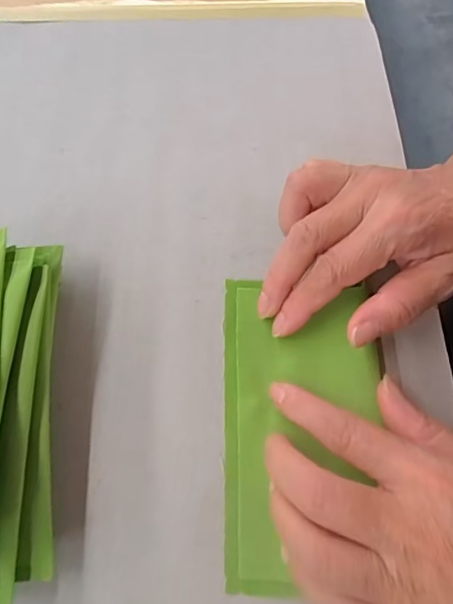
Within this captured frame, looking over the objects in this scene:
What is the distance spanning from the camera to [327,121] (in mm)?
326

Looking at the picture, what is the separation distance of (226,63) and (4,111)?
0.170 meters

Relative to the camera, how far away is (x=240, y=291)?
296mm

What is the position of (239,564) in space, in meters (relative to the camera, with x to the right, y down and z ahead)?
(0.005, 0.121, 0.263)

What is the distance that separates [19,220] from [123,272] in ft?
0.253

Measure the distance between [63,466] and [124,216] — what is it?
0.145m

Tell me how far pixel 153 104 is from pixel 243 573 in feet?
0.935

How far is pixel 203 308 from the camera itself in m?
0.297

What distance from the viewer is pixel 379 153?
31.8 cm

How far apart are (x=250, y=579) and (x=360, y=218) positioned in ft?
0.599

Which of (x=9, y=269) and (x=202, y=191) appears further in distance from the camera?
(x=202, y=191)

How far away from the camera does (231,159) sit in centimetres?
32.6

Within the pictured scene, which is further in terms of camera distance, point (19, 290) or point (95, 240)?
point (95, 240)

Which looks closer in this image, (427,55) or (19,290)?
(19,290)

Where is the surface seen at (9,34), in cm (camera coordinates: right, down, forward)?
(-17.3, -21.2, 34.6)

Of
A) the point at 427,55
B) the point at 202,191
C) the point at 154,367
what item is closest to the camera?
the point at 154,367

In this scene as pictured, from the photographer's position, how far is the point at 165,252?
0.990ft

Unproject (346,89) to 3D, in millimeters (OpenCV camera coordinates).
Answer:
(85, -150, 330)

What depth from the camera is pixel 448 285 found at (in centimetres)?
26.3

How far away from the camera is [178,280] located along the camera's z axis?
29.9 centimetres

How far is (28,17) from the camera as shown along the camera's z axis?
0.348m

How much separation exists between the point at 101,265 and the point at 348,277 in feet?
0.473

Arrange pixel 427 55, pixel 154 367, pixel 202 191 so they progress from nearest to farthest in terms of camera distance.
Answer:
pixel 154 367 → pixel 202 191 → pixel 427 55
